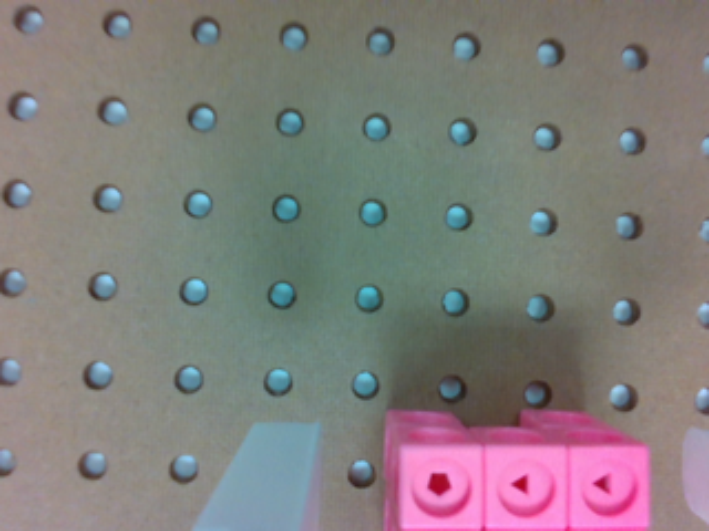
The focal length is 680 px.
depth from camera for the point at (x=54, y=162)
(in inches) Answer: Around 7.7 inches
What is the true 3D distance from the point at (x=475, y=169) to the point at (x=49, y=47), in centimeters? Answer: Around 12.7 centimeters
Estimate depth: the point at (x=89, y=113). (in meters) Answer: Around 0.196 meters
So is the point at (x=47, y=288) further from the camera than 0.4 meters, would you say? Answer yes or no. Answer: No
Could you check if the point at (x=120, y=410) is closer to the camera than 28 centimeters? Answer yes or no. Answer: Yes
